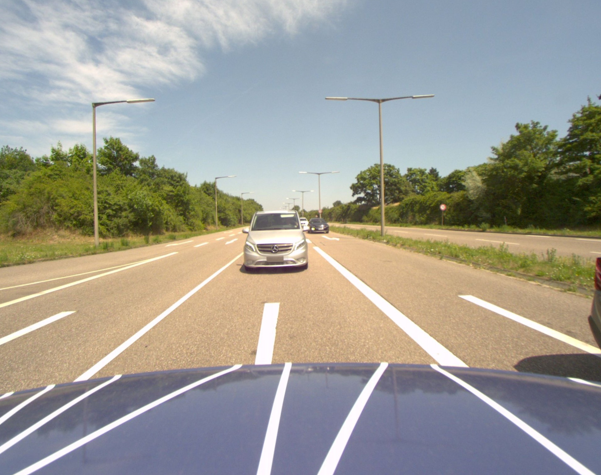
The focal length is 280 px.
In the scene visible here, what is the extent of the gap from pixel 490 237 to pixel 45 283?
22779 millimetres

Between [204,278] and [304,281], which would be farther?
[204,278]

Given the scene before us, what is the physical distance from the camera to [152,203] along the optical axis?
25.9 meters

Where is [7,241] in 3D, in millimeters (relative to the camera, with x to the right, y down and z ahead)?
(-20463, 268, 18933)

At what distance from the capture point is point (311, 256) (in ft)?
40.8

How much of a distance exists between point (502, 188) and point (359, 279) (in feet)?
75.5

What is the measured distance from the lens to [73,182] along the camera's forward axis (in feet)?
68.2

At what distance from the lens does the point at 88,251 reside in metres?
14.9

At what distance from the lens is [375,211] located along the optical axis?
5958 centimetres

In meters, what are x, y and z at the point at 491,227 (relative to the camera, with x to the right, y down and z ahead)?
(17.30, -1.01, 26.56)

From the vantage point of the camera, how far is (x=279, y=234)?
27.8 ft

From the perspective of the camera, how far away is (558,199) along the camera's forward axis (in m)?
21.3

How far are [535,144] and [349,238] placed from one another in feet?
52.9

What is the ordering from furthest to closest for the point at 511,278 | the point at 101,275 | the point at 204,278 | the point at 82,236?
1. the point at 82,236
2. the point at 101,275
3. the point at 204,278
4. the point at 511,278

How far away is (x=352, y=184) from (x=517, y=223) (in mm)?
43759

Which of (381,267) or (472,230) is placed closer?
(381,267)

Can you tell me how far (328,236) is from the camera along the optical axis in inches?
959

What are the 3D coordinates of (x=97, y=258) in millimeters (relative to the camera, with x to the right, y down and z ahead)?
(-10214, 1051, 13891)

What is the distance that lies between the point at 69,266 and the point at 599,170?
101 feet

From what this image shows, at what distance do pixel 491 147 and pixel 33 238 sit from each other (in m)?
36.2

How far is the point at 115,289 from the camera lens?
720 centimetres

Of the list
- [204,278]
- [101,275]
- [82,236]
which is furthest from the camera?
[82,236]

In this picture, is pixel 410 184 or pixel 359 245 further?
pixel 410 184
